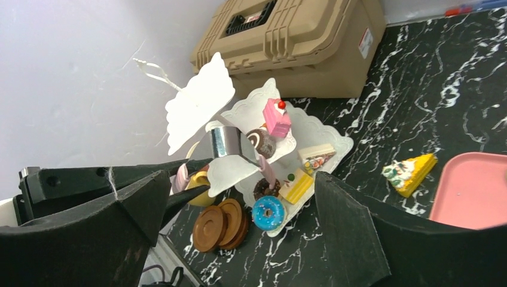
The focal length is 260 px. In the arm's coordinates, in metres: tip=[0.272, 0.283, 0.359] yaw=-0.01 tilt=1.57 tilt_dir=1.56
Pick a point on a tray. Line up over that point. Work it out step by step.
Tray: at (470, 198)
Spot straight below the gripper: (410, 278)
Offset right in the image ~ 0.108 m
Offset up in the image ~ 0.079 m
Image right, in the arm's axes = (cos(yaw), sin(yaw)) = (cos(-0.01), sin(-0.01)) = (1.000, -0.010)
Image up, in the arm's axes = (-sin(yaw), cos(yaw)) = (0.010, 1.000)
Move = offset right * image right + offset up * image up = 0.108 * (1.000, -0.010) + 0.079 * (0.010, 1.000) = (0.109, 0.078) m
Target = tip + move = (0.272, 0.283) + (0.109, 0.078) = (0.381, 0.361) m
Length of the move = sqrt(0.109**2 + 0.078**2) = 0.134 m
Lined up already (within 0.02 m)? 0.134 >= 0.02, so no
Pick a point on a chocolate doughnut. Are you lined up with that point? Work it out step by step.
Chocolate doughnut: at (263, 142)
Spot straight below the gripper: (410, 278)
Offset right in the image ~ -0.109 m
Offset up in the image ~ 0.196 m
Image right, in the arm's axes = (cos(yaw), sin(yaw)) = (cos(-0.01), sin(-0.01)) = (1.000, -0.010)
Image up, in the arm's axes = (-sin(yaw), cos(yaw)) = (0.010, 1.000)
Move = offset right * image right + offset up * image up = -0.109 * (1.000, -0.010) + 0.196 * (0.010, 1.000) = (-0.107, 0.197) m
Target = tip + move = (0.272, 0.283) + (-0.107, 0.197) = (0.165, 0.480) m
Length of the move = sqrt((-0.107)**2 + 0.197**2) = 0.224 m
Lined up (within 0.02 m)? 0.224 >= 0.02, so no
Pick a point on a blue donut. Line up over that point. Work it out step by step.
Blue donut: at (268, 210)
Spot straight below the gripper: (410, 278)
Offset right in the image ~ -0.204 m
Offset up in the image ~ 0.152 m
Image right, in the arm's axes = (cos(yaw), sin(yaw)) = (cos(-0.01), sin(-0.01)) = (1.000, -0.010)
Image up, in the arm's axes = (-sin(yaw), cos(yaw)) = (0.010, 1.000)
Move = offset right * image right + offset up * image up = -0.204 * (1.000, -0.010) + 0.152 * (0.010, 1.000) = (-0.202, 0.154) m
Target = tip + move = (0.272, 0.283) + (-0.202, 0.154) = (0.070, 0.437) m
Length of the move = sqrt((-0.202)**2 + 0.154**2) = 0.254 m
Lined up already (within 0.02 m)? 0.254 >= 0.02, so no
